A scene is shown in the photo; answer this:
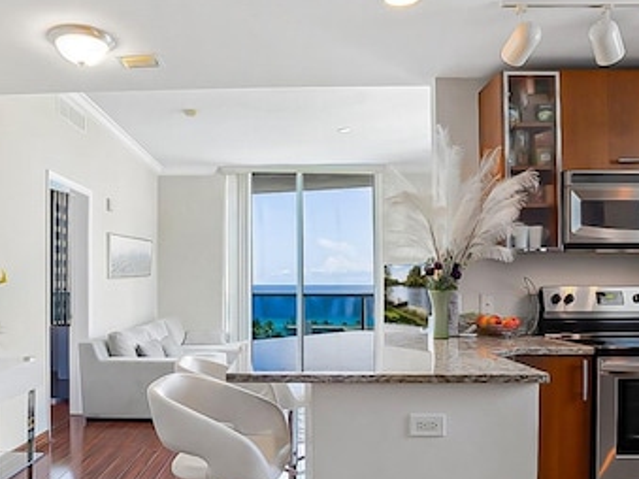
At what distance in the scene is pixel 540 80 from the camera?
3733 mm

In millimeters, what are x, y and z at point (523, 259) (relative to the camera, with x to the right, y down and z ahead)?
(1218, 131, 3968)

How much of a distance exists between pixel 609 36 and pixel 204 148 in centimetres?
501

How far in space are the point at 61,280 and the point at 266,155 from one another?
287 centimetres

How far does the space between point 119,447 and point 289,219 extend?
470cm

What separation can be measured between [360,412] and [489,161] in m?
1.67

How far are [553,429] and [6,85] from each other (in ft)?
12.1

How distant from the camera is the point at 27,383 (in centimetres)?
347

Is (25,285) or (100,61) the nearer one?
(100,61)

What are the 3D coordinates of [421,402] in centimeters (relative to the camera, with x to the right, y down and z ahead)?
(36, 58, 226)

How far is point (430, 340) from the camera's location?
3480 mm

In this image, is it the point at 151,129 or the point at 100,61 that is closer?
the point at 100,61

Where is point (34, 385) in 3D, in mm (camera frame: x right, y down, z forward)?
(-1672, 856, 3572)

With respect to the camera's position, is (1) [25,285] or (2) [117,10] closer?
(2) [117,10]

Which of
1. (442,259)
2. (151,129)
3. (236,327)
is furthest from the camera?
(236,327)

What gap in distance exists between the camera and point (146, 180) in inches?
308

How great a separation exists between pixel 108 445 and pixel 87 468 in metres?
0.59

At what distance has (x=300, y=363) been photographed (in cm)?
242

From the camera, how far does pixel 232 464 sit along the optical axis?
2040 mm

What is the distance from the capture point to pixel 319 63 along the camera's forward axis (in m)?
3.59

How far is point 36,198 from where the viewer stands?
466cm

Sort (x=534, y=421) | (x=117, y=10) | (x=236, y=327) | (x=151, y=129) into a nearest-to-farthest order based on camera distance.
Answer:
(x=534, y=421) < (x=117, y=10) < (x=151, y=129) < (x=236, y=327)

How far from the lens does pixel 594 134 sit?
370 cm
